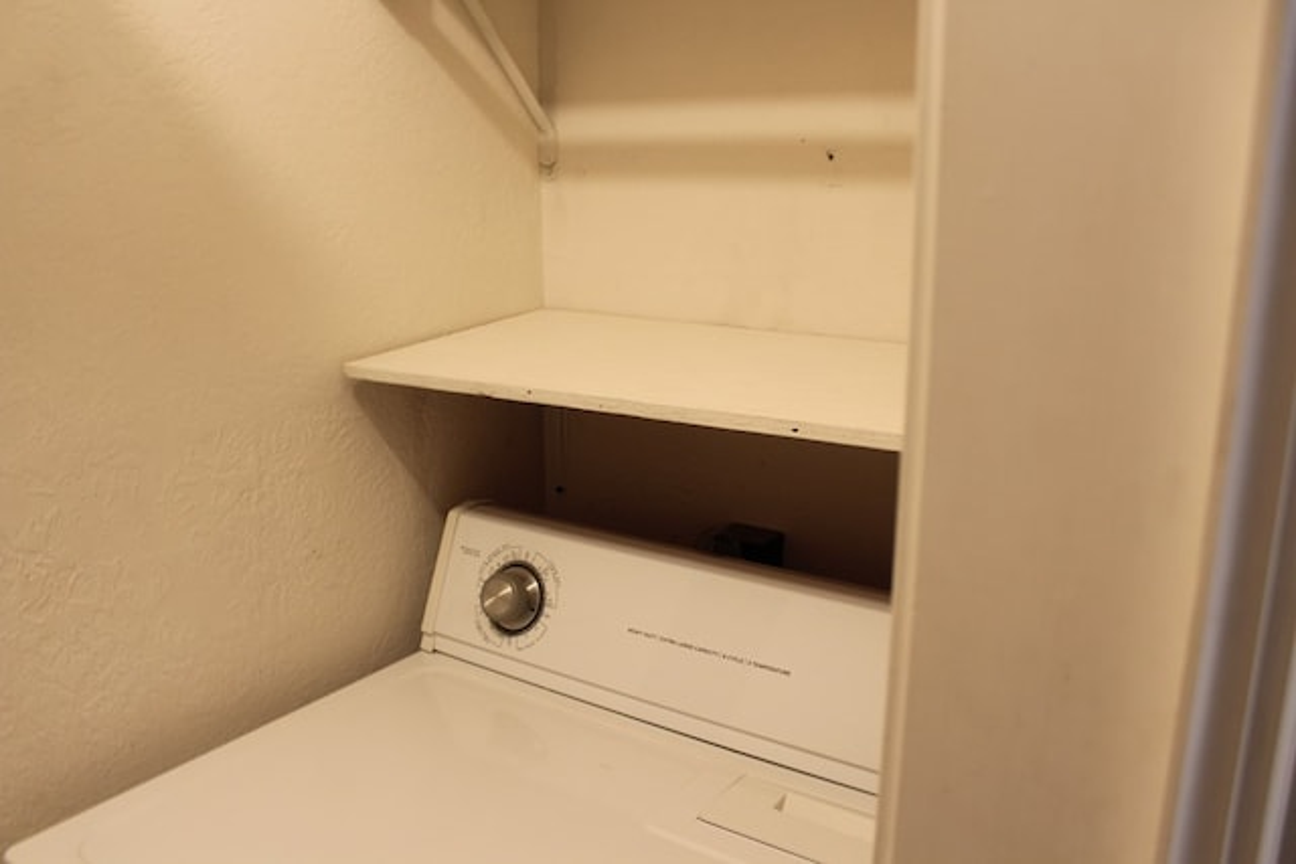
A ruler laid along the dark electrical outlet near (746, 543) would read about 0.09 m.
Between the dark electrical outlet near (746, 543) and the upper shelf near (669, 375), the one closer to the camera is the upper shelf.
